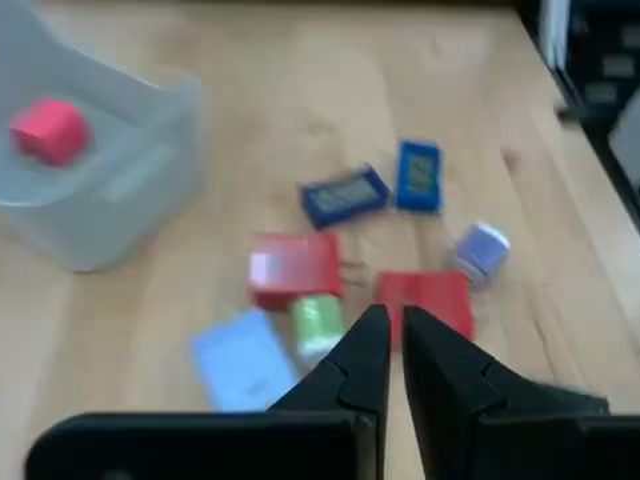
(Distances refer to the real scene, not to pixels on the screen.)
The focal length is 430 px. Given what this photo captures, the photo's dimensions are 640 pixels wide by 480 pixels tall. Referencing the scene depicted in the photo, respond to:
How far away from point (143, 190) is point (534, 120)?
364mm

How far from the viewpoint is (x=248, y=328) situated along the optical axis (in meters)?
0.254

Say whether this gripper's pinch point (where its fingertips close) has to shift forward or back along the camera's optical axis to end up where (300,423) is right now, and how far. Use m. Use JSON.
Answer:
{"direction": "back", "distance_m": 0.073}

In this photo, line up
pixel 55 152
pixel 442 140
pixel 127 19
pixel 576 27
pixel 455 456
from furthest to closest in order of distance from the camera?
1. pixel 576 27
2. pixel 127 19
3. pixel 442 140
4. pixel 55 152
5. pixel 455 456

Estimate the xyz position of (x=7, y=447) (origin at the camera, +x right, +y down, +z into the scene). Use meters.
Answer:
(-0.169, 0.112, 0.244)

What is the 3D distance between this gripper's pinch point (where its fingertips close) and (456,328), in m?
0.164

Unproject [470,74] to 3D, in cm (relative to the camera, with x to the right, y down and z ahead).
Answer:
(16.4, -18.2, 46.1)

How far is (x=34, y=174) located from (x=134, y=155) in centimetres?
14.1

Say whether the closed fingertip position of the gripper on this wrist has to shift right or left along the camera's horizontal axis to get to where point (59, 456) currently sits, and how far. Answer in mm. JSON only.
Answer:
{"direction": "left", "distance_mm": 41}

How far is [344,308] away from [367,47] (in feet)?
1.071

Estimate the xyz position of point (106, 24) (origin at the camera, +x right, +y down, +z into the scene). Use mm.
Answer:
(-234, -236, 491)

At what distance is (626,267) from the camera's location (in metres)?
0.319

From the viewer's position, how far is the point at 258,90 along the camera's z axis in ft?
1.415

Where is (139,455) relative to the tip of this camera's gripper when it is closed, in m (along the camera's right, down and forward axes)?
(-0.034, -0.002, -0.071)

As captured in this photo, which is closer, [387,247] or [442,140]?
[387,247]

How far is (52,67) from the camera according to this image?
0.380 m

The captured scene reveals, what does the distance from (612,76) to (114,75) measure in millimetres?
658

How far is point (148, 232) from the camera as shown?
1.059 feet

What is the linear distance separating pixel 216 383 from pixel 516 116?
0.372 metres

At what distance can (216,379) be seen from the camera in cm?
23.8

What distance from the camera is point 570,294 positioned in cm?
30.5

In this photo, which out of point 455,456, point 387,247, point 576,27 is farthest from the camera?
point 576,27

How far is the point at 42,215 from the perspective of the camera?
0.245 meters

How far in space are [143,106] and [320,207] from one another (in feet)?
0.544

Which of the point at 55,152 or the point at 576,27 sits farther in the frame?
the point at 576,27

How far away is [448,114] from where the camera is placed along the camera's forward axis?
1.378ft

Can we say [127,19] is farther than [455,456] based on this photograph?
Yes
